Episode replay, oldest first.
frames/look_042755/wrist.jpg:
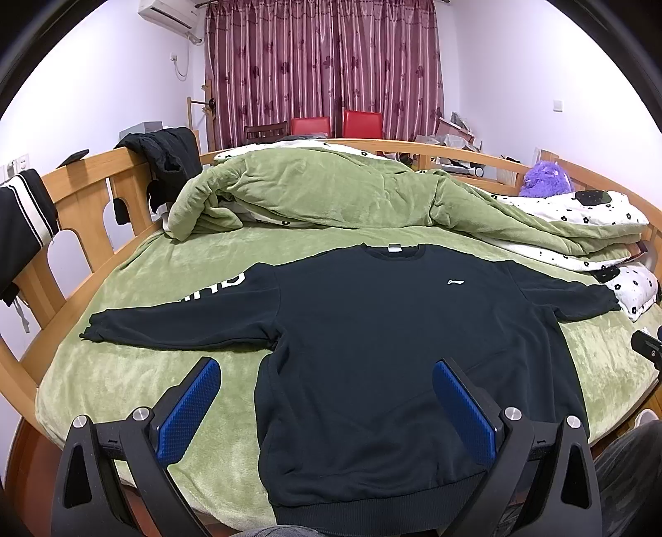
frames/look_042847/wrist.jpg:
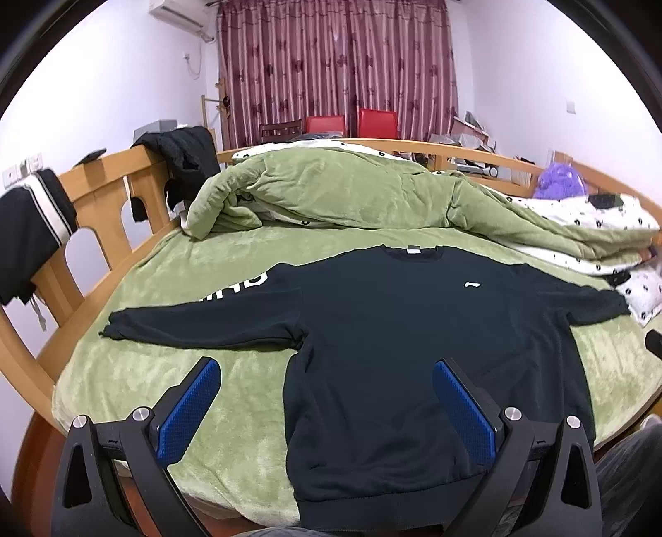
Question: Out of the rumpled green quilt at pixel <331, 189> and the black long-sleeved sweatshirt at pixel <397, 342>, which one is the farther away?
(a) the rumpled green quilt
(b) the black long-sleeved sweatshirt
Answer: a

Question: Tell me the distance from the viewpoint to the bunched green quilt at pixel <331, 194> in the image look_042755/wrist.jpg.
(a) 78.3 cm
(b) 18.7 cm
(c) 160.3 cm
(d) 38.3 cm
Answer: a

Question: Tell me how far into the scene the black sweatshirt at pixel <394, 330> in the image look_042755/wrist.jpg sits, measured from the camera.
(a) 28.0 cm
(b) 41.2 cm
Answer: b

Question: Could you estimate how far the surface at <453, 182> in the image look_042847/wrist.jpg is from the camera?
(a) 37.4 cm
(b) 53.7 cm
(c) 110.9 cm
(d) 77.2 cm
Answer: d

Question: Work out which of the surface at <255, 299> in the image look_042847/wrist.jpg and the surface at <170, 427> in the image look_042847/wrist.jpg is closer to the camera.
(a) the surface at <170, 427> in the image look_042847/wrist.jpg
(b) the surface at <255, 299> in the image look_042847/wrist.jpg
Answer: a

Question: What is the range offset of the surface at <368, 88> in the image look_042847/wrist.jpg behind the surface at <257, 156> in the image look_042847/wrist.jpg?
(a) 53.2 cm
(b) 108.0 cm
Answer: b

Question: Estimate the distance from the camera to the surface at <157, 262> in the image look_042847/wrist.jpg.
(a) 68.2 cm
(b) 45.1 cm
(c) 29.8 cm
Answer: a

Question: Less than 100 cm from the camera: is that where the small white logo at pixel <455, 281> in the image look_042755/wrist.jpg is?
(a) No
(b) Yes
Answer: b

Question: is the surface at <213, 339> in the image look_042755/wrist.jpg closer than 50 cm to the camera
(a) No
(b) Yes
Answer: b

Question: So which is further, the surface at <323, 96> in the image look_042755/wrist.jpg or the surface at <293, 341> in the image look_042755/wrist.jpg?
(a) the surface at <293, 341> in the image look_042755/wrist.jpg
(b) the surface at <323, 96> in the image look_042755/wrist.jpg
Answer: b

